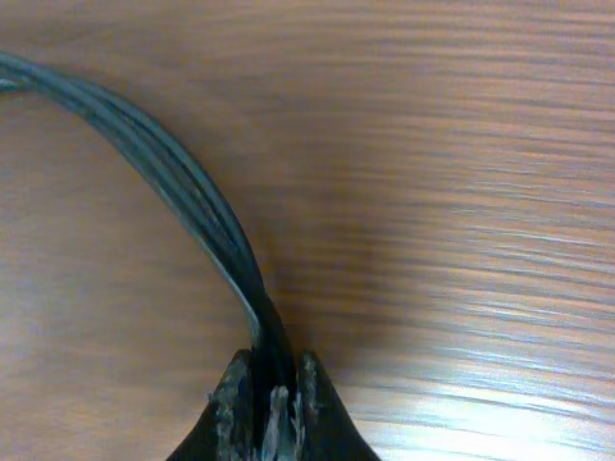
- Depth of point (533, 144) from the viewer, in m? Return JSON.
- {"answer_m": 0.092}
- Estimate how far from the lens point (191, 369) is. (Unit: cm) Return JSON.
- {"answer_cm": 10.2}
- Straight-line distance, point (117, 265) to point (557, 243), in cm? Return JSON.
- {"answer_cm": 10.2}
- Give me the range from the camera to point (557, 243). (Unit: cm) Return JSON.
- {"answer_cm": 9.3}
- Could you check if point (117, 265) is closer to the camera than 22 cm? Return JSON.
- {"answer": true}
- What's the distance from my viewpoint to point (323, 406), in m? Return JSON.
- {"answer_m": 0.070}
